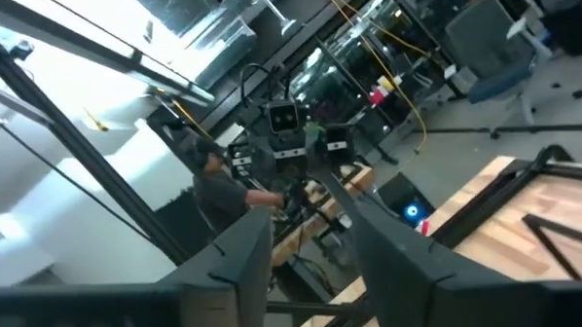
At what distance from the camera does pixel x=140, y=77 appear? roughly 245.4 cm
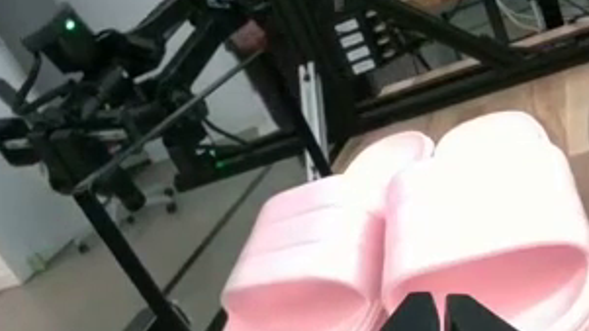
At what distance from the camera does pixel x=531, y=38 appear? roughly 81.7 cm
